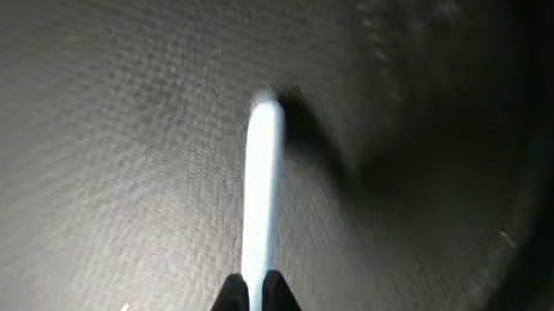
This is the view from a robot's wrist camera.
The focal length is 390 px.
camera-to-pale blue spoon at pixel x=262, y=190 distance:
175 mm
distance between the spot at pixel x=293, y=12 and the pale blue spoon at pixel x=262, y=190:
79 mm
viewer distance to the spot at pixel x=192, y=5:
172 mm
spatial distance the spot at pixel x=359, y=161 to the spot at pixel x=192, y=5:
102 mm
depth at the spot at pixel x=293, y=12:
170 mm
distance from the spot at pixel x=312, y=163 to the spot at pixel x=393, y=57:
57 mm
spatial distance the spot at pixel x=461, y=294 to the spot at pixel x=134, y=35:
189 mm
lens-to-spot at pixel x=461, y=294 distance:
174 mm
